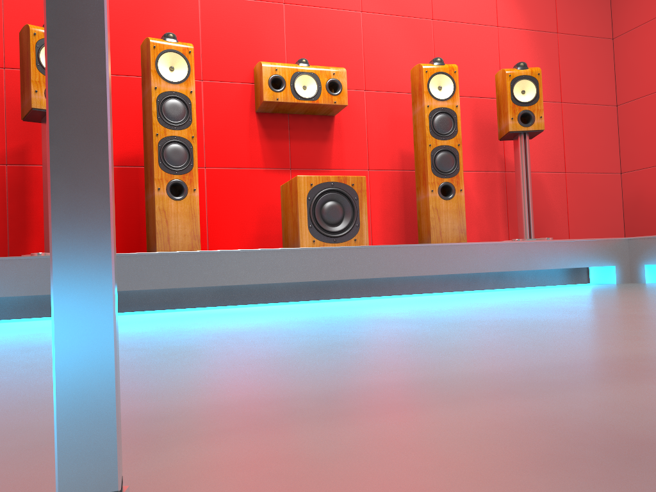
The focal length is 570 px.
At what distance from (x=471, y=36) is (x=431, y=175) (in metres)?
1.32

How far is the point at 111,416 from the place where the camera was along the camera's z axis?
0.79 ft

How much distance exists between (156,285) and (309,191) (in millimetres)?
860

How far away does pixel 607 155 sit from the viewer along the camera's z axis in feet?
13.6

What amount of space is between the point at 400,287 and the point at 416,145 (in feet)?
2.91

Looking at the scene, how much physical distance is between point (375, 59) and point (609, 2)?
1994 millimetres

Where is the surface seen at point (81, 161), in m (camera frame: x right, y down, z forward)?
(-0.10, -0.04, 0.24)

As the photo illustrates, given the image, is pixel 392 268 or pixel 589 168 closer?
pixel 392 268

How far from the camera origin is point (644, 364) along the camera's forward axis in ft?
2.79

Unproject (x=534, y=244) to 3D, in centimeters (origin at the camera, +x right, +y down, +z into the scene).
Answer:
(107, -1, 295)

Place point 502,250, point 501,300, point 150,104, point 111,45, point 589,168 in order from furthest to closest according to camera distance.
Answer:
point 589,168
point 111,45
point 502,250
point 150,104
point 501,300

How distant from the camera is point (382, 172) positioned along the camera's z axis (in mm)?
3563

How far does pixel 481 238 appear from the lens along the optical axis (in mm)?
3767

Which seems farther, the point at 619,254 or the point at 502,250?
the point at 619,254

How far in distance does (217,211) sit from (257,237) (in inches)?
10.7

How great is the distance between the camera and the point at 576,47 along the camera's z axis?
4.09 metres

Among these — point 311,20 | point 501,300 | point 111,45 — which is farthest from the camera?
point 311,20

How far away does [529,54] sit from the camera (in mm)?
3957

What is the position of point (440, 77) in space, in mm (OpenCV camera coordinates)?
(619, -930, 3129)

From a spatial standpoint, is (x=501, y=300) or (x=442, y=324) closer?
(x=442, y=324)

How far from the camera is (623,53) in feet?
13.5

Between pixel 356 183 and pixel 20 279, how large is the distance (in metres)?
1.54

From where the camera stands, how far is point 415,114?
3.27 metres
